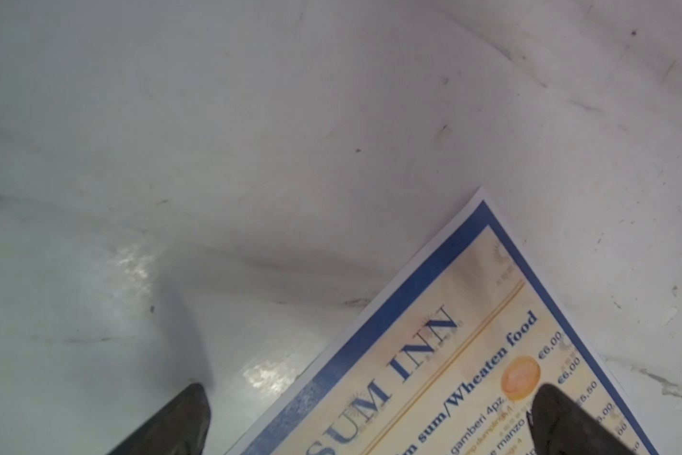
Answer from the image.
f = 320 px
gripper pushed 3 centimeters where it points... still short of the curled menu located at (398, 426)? No.
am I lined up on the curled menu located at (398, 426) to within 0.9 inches No.
